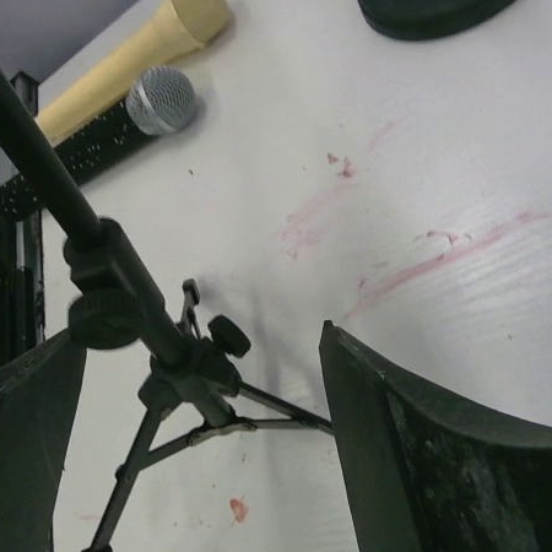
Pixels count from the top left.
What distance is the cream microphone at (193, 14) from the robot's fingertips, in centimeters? 32.2 cm
